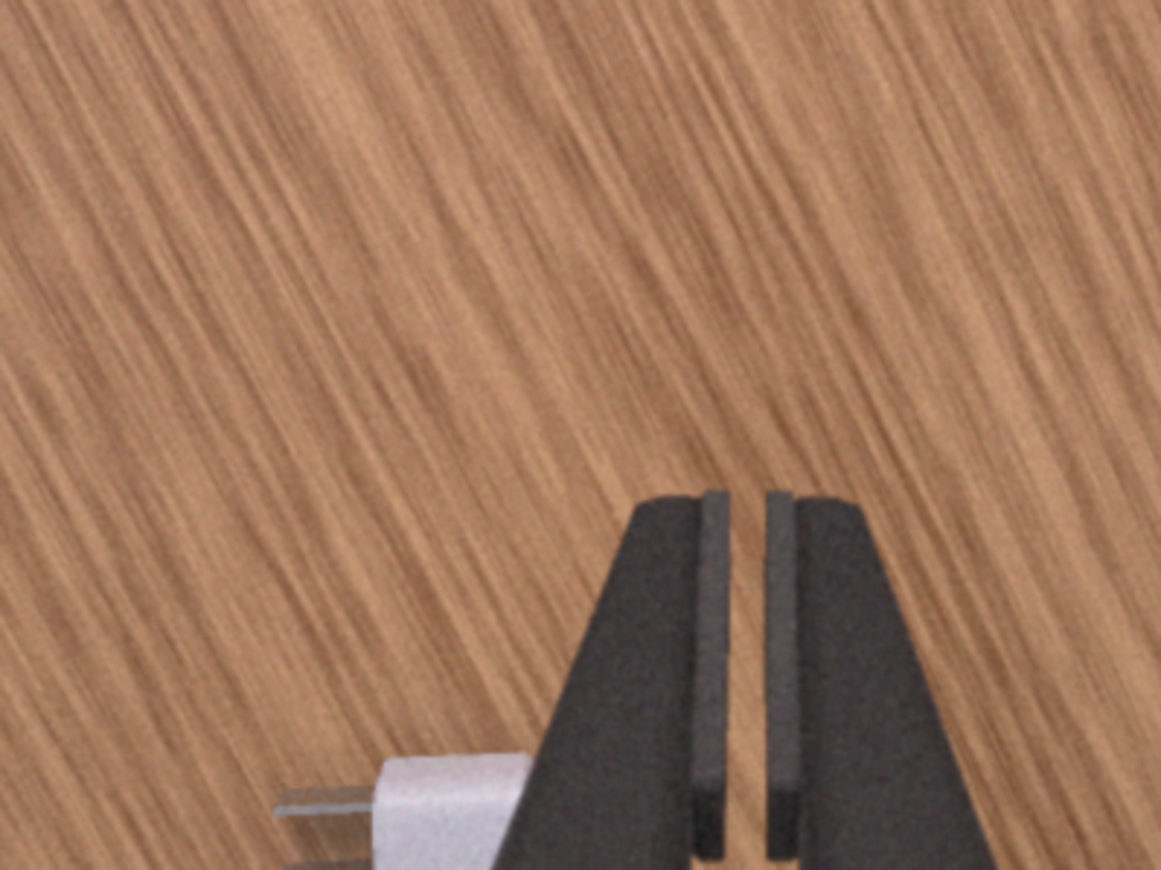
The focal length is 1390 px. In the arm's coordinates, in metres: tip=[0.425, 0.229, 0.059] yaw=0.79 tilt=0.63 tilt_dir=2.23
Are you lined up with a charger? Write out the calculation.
Charger: at (417, 830)
Going straight down, the gripper lands at: (683, 346)
Gap right in the picture ~ -0.043 m
Gap up in the picture ~ -0.075 m
Picture right, in the arm's axes = (cos(yaw), sin(yaw)) = (cos(0.79), sin(0.79)) = (0.704, 0.710)
Picture up, in the arm's axes = (-sin(yaw), cos(yaw)) = (-0.710, 0.704)
Move = gap right * picture right + gap up * picture up = -0.043 * (0.704, 0.710) + (-0.075) * (-0.710, 0.704) = (0.023, -0.083) m
Goal = tip + move = (0.425, 0.229) + (0.023, -0.083) = (0.448, 0.146) m
Length of the move = sqrt(0.023**2 + (-0.083)**2) = 0.086 m
Lined up (within 0.02 m)? 0.086 >= 0.02, so no
